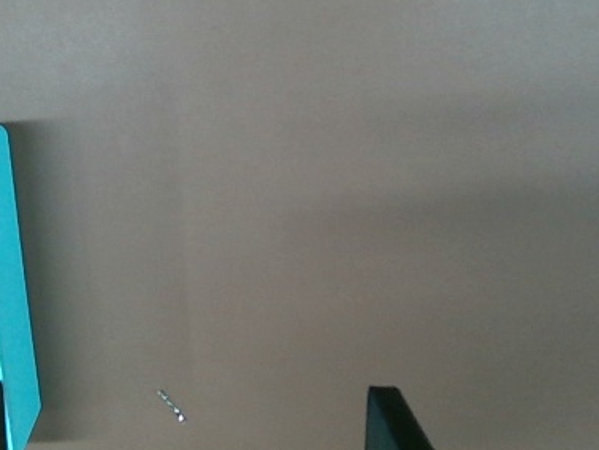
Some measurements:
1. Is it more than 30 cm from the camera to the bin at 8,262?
yes
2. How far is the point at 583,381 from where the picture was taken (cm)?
roughly 67 cm
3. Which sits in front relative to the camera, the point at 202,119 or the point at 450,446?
the point at 202,119
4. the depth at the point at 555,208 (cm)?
roughly 62 cm
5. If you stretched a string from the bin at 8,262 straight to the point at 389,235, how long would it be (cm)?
roughly 36 cm
